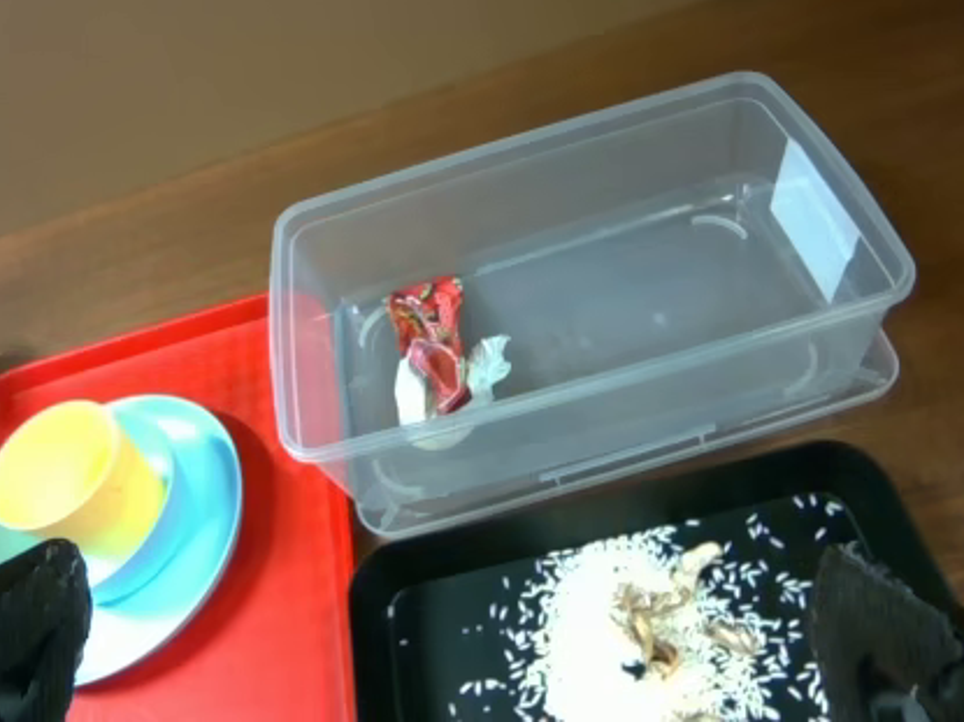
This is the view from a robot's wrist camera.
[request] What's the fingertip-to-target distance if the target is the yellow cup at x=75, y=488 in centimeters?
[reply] 36.8 cm
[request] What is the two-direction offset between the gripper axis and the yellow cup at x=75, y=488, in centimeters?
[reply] left: 20.0 cm / down: 18.5 cm
